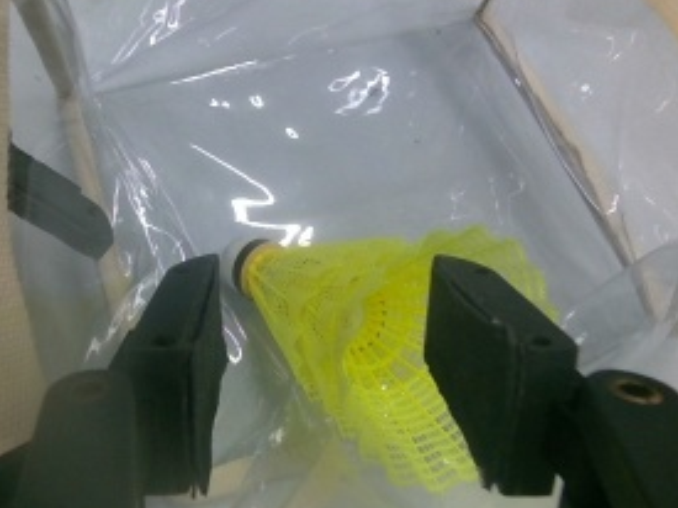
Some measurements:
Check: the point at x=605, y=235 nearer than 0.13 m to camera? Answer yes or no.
No
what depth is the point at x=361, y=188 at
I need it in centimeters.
27 cm
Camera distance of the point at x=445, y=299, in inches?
4 in
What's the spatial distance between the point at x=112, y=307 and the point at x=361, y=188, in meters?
0.13 m
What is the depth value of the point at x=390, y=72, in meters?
0.30 m
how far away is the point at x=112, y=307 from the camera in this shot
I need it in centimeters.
22 cm
